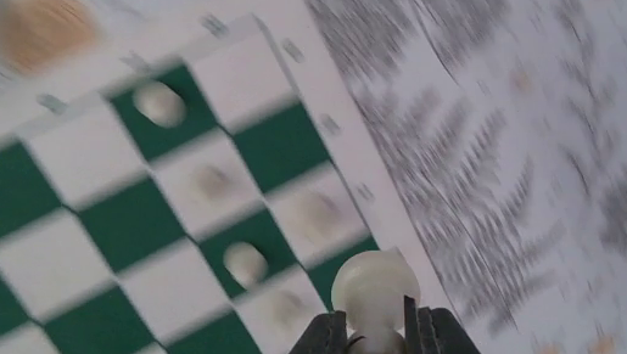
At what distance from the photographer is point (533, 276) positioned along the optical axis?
10.76 inches

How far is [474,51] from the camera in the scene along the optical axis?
0.25m

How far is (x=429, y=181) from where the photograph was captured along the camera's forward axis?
25.7cm

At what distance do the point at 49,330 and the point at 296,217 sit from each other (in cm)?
11.8

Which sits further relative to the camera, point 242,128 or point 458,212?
point 458,212

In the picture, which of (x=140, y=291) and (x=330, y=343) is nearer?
(x=330, y=343)

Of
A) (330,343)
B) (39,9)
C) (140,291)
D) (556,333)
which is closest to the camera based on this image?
(330,343)

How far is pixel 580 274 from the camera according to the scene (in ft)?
0.91

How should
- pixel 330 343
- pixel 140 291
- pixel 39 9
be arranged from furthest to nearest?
1. pixel 140 291
2. pixel 39 9
3. pixel 330 343

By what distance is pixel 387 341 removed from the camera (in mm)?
90

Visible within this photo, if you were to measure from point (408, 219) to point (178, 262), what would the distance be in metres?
0.11

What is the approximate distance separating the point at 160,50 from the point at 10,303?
0.417 feet

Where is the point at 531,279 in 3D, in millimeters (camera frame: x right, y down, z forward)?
(118, 56, 274)

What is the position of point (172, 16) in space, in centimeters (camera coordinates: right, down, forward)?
(-6.0, -6.9, 22.9)

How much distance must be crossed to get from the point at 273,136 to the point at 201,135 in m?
0.03

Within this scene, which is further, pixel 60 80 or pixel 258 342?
pixel 258 342

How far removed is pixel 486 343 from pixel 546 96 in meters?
0.14

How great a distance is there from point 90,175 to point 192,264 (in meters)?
0.06

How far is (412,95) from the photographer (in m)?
0.25

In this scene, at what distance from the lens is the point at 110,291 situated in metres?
0.25

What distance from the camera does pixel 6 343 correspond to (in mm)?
246

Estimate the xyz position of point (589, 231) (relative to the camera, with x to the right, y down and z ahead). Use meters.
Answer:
(0.152, 0.030, 0.273)

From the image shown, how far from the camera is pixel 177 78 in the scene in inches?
9.21
